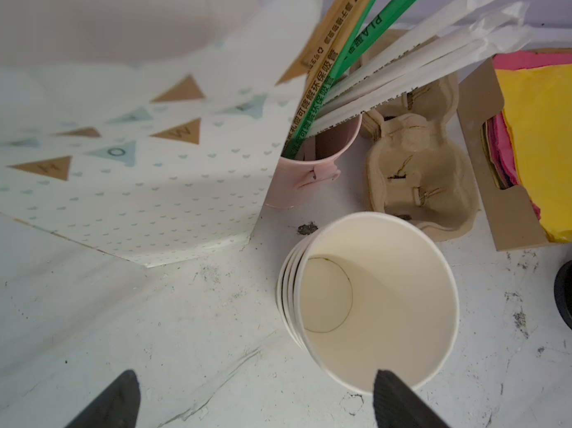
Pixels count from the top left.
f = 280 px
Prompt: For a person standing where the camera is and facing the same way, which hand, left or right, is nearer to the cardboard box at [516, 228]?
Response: right

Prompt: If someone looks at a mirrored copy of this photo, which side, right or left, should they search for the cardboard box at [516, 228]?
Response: left

